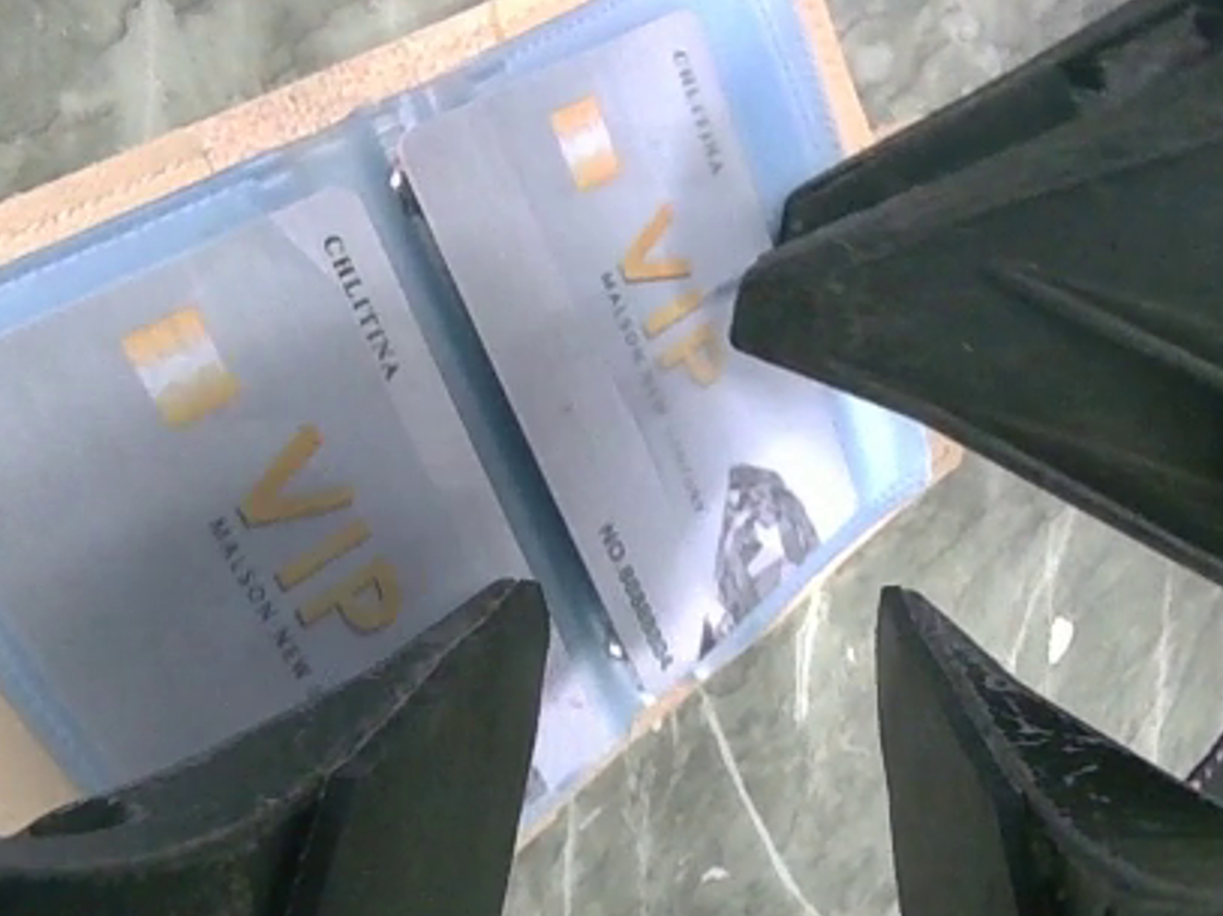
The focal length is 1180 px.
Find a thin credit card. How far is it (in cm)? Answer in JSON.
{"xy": [587, 196], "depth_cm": 16.1}
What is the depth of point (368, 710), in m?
0.099
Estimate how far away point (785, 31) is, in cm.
18.6
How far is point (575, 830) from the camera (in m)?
0.180
